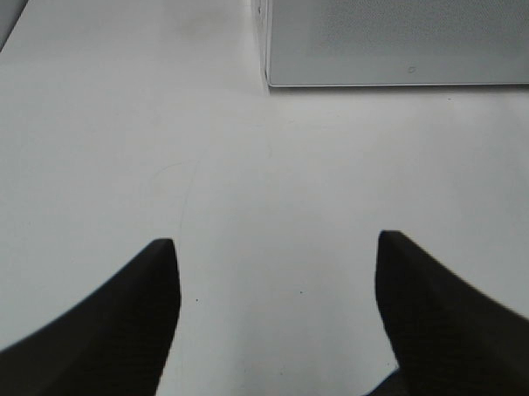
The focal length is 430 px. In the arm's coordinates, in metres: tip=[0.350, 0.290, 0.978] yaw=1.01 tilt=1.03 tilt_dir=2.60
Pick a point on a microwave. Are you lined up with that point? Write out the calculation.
Microwave: at (334, 31)
Where the gripper would land, going straight down: below the image
Error right in the image ~ 0.059 m
Error up in the image ~ 0.351 m
Image right, in the arm's axes = (cos(yaw), sin(yaw)) = (cos(1.01), sin(1.01)) = (0.532, 0.847)
Image up, in the arm's axes = (-sin(yaw), cos(yaw)) = (-0.847, 0.532)
Move = error right * image right + error up * image up = 0.059 * (0.532, 0.847) + 0.351 * (-0.847, 0.532) = (-0.266, 0.237) m
New position = tip + move = (0.350, 0.290) + (-0.266, 0.237) = (0.084, 0.527) m
Distance to move = sqrt((-0.266)**2 + 0.237**2) = 0.356 m
Lined up (within 0.02 m)? 0.356 >= 0.02, so no
